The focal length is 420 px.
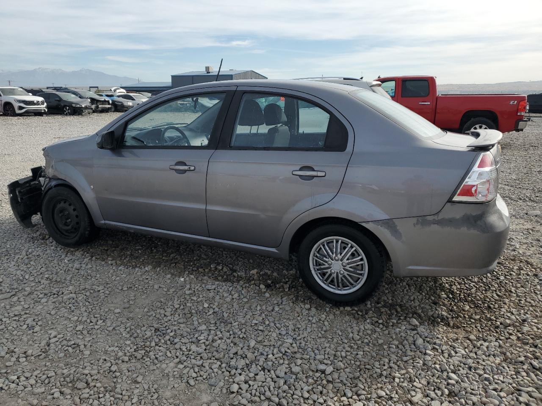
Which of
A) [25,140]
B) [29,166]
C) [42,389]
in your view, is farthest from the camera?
[25,140]

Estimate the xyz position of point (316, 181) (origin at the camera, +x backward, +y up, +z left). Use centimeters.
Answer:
(-320, 16, -34)

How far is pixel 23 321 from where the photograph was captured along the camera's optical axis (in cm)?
324

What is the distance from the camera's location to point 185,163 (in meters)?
3.71

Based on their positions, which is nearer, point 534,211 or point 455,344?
point 455,344

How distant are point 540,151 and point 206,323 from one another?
38.9ft

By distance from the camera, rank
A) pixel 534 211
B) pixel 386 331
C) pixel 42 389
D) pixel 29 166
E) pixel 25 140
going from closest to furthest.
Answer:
pixel 42 389 → pixel 386 331 → pixel 534 211 → pixel 29 166 → pixel 25 140

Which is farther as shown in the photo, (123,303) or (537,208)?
(537,208)

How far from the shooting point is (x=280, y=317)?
130 inches

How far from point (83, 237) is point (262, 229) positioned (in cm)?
216

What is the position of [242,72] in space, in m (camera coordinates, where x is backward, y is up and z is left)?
(-48.09, 15.03, 3.24)

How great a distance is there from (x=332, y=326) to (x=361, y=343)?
27 cm

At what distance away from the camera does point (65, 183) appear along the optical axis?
14.7ft

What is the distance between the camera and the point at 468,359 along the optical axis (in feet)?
9.12

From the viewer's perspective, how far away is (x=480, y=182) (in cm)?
283

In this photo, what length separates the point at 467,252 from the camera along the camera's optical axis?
2.95m

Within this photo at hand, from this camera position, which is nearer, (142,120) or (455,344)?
(455,344)

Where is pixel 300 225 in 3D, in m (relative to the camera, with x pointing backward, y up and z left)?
(-3.33, -0.18, -0.23)

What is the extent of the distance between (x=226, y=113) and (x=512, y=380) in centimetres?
288

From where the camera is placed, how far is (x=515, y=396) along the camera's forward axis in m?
2.46

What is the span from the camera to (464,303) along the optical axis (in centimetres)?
347

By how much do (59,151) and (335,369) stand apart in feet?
11.8

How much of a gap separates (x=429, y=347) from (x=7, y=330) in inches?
121
